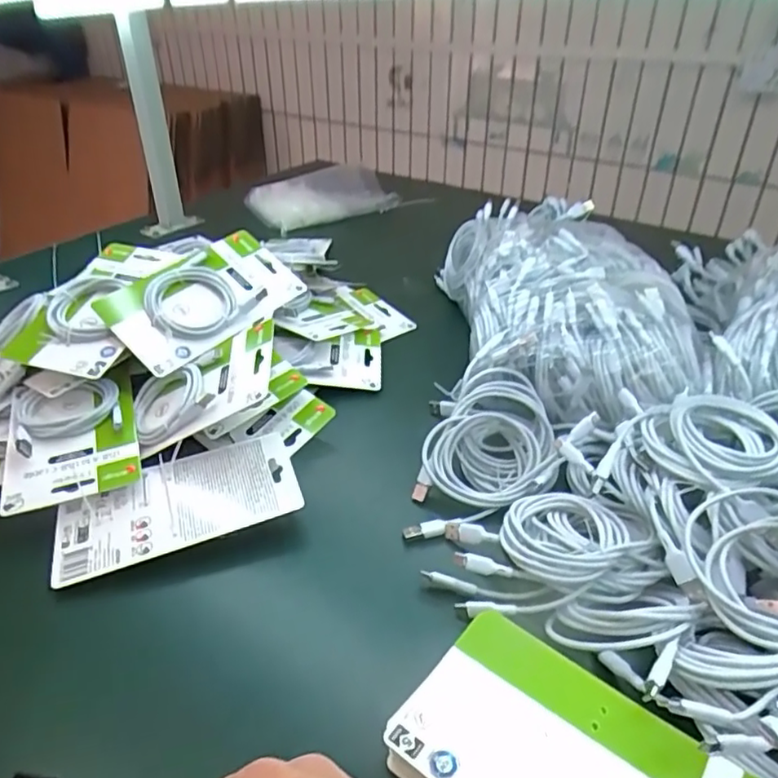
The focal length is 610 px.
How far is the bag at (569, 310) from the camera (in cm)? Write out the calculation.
Endpoints: (448, 296), (684, 298)
Physical size ~ 25.3 cm
Size in pixels = sqrt((684 - 448)**2 + (298 - 296)**2) = 236 px
Depth = focal length * physical size / size in pixels = 610 * 25.3 / 236 = 65.4 cm
